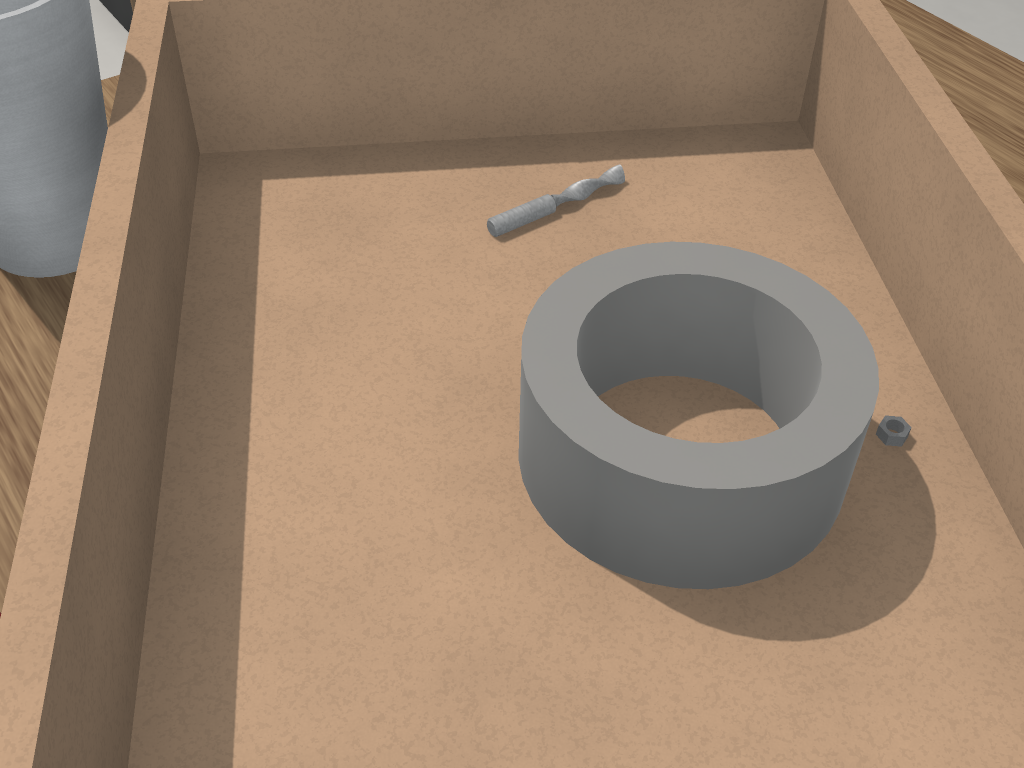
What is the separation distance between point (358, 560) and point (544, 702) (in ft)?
0.247

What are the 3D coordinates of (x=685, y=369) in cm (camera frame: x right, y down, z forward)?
(6.3, -0.5, 42.4)

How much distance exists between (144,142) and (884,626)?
28.8 centimetres

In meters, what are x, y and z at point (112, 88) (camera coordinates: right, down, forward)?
(-0.192, -0.142, 0.564)

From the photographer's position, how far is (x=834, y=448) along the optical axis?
33.8 centimetres

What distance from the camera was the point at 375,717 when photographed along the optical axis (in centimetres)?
32.9

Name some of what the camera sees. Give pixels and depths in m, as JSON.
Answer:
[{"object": "nut", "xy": [895, 426], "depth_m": 0.408}]

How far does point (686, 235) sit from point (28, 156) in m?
0.254

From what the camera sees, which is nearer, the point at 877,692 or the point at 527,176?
the point at 877,692

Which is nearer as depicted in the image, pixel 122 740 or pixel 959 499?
pixel 122 740

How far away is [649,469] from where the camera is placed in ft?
1.088

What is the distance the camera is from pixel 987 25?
2.539m

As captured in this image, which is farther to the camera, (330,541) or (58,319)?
(58,319)

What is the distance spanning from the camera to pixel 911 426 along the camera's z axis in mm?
411

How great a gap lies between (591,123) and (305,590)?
0.892 feet

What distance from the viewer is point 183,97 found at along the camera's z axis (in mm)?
489

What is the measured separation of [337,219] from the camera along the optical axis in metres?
0.489

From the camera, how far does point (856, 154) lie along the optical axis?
1.584 feet
